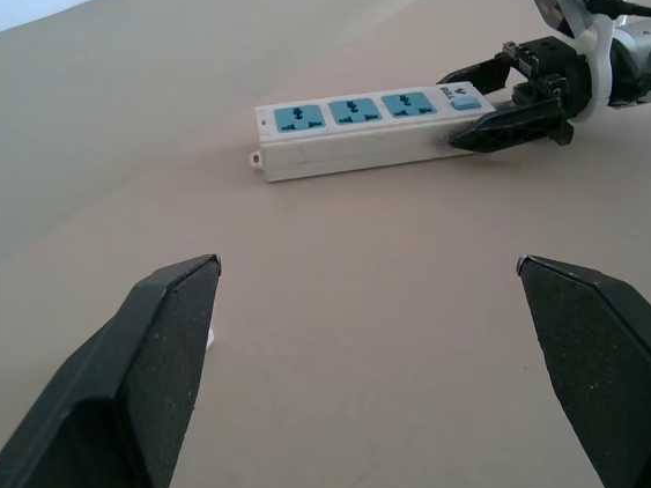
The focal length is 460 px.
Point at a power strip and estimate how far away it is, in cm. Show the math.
Position in the image: (362, 131)
Edge pixels: (260, 144), (482, 115)
Apparent size = √((482 - 260)² + (144 - 115)²) = 224 px
Real size ≈ 16.1 cm
Depth = focal length · real size / apparent size = 460 · 16.1 / 224 = 33.1 cm
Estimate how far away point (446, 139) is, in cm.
33.7
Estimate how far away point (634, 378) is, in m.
0.066
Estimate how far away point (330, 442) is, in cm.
20.2
